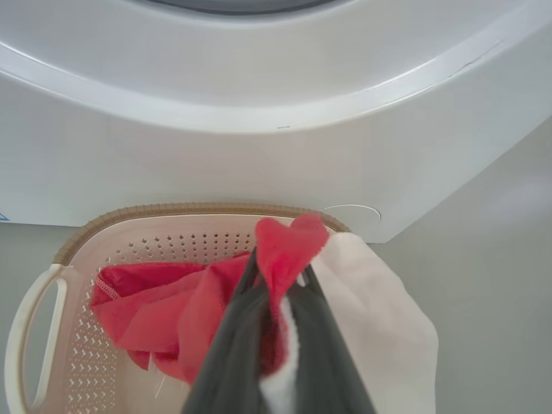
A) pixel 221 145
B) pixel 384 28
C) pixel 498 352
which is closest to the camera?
pixel 384 28

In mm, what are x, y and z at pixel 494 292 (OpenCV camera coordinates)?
(408, 159, 486)

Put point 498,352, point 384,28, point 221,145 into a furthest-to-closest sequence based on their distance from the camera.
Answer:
1. point 498,352
2. point 221,145
3. point 384,28

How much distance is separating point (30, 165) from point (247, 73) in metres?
0.220

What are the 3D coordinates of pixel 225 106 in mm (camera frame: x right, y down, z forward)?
(-40, -81, 232)

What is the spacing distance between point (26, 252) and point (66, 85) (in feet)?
0.890

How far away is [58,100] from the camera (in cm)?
21.1

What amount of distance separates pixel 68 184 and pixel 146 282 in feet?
0.421

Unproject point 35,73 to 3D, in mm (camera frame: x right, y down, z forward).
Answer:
(-170, -94, 202)

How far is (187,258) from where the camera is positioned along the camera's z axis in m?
0.339

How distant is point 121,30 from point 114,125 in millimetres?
72

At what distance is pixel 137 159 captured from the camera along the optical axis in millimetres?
266

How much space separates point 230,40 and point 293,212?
0.176m

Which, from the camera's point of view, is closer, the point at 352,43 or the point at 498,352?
the point at 352,43

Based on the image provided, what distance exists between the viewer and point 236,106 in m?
0.231

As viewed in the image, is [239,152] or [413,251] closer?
[239,152]

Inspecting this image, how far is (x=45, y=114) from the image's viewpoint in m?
0.219

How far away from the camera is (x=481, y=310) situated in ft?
1.515

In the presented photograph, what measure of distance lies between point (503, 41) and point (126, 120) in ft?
0.915

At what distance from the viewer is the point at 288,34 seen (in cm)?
19.3

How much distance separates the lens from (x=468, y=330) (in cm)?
43.7

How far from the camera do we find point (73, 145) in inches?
9.70
